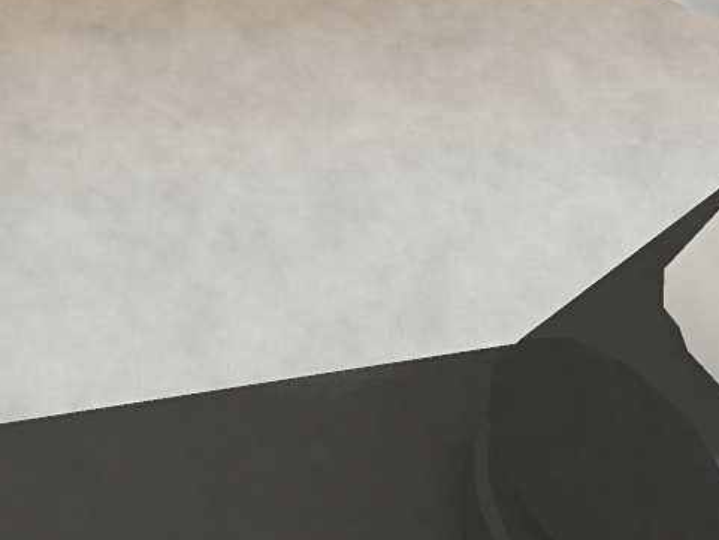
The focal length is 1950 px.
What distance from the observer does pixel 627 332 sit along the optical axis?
1.950 feet

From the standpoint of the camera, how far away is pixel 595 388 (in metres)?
0.600

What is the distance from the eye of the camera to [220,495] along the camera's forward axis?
70.3 centimetres

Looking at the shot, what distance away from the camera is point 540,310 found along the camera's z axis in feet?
5.498

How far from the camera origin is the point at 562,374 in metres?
0.609

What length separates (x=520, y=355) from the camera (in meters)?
0.621
